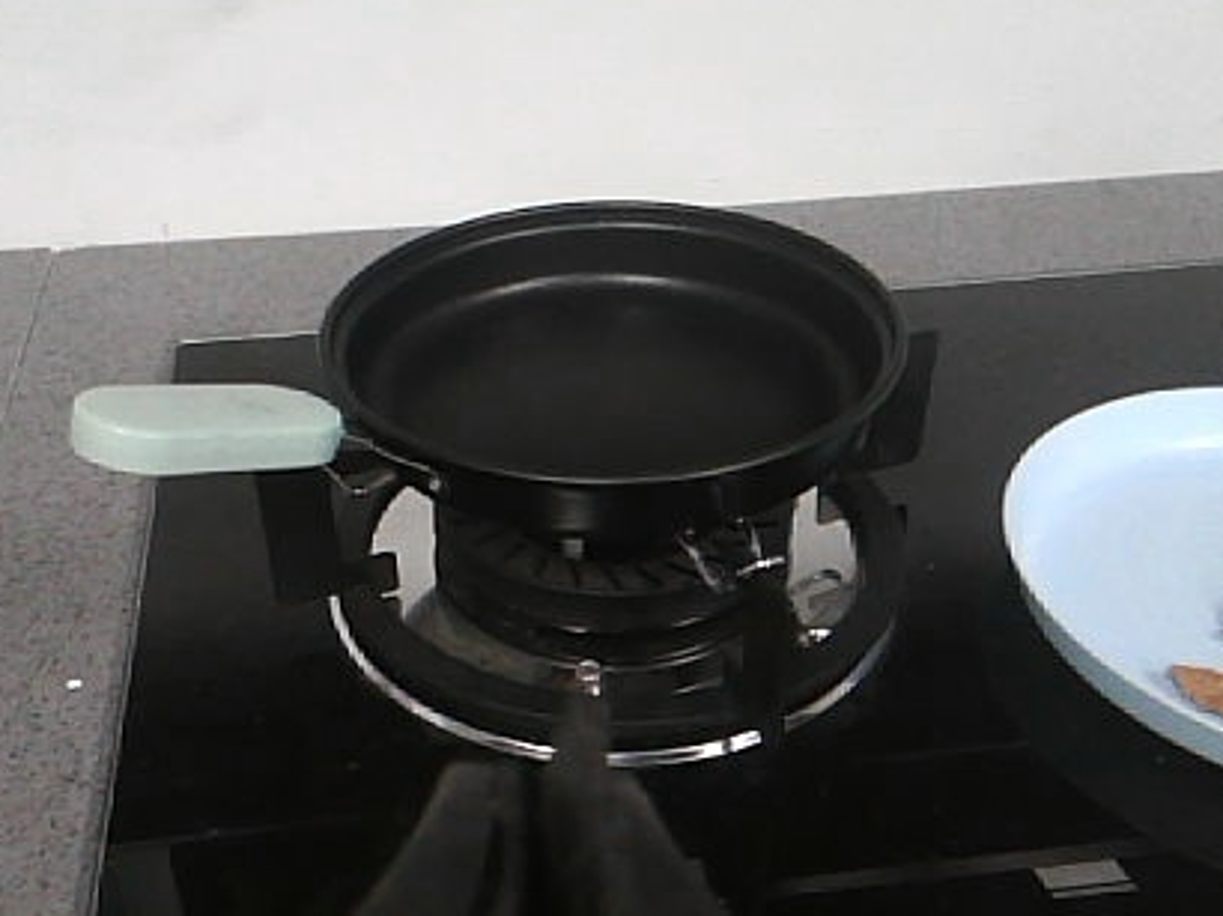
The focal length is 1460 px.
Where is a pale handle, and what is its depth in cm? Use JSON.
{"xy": [183, 428], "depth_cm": 32.0}
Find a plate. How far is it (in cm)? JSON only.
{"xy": [1143, 508], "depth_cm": 47.7}
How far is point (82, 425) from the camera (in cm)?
31.7
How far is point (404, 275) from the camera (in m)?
0.45
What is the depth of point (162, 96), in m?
0.62
